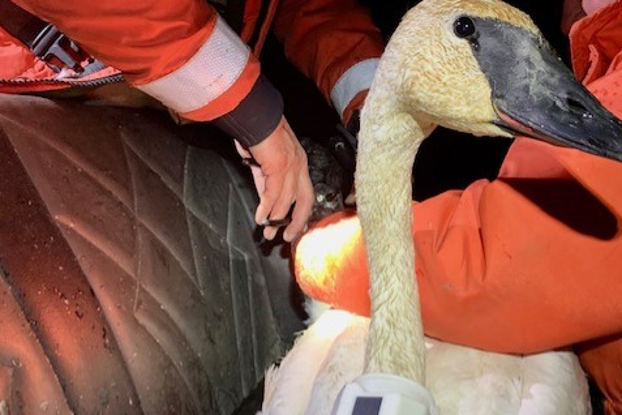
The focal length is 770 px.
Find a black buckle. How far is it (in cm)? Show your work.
Position in the image: (59, 50)
Edge pixels: (35, 37), (82, 65)
Size in the image = sqrt((82 - 35)^2 + (65 - 37)^2) = 55 px
True size ≈ 6.0 cm
Depth = focal length * true size / size in the image = 770 * 6.0 / 55 = 84.0 cm
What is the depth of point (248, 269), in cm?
111.1
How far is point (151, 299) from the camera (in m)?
0.917
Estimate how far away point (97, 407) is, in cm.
80.7
